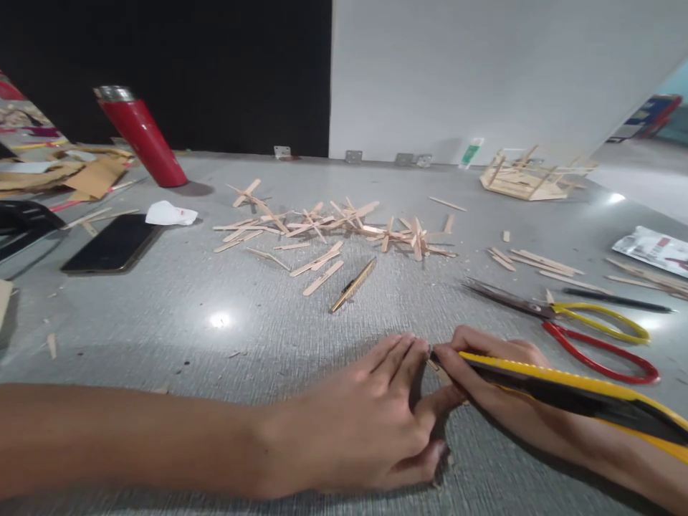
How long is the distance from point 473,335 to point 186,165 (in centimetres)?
78.6

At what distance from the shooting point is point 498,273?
0.36 m

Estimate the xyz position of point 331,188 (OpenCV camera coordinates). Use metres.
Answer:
(-0.031, -0.221, 0.555)

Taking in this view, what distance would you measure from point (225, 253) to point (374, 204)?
0.27 m

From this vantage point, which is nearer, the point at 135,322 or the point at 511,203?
the point at 135,322

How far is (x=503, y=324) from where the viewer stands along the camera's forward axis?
28.8 cm

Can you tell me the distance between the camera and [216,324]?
0.858 feet

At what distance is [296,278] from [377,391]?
0.642ft

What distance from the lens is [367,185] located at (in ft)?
1.90

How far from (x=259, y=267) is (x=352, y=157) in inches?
23.22

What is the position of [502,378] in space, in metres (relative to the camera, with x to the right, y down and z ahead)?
(0.117, 0.117, 0.177)

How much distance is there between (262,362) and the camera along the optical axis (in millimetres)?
233

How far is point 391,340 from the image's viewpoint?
243 millimetres

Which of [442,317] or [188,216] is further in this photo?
[188,216]

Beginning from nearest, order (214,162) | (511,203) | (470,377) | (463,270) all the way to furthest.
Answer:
(470,377) < (463,270) < (511,203) < (214,162)

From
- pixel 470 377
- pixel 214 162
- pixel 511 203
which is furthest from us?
pixel 214 162

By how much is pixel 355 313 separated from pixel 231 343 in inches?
5.63

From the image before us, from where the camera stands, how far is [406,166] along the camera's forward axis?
0.70 meters

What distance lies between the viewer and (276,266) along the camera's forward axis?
33.8 centimetres

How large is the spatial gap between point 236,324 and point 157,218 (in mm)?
289

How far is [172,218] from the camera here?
0.39 m

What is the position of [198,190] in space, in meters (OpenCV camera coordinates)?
(-0.324, -0.198, 0.502)

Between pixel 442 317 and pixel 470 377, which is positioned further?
pixel 442 317
